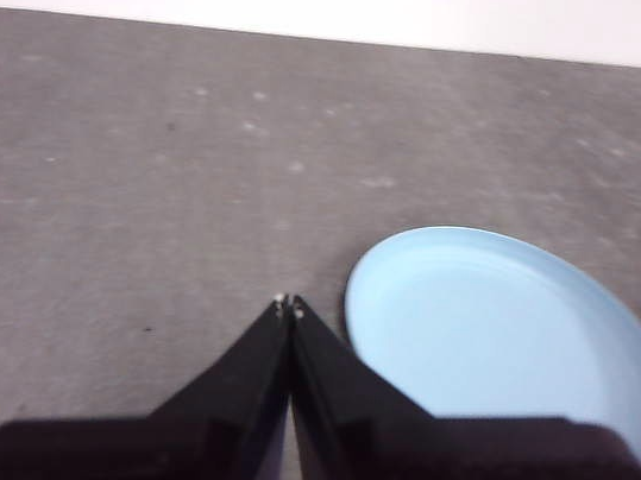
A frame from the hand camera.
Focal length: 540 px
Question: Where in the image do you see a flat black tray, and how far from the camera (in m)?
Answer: Not found.

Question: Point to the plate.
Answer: (x=494, y=335)

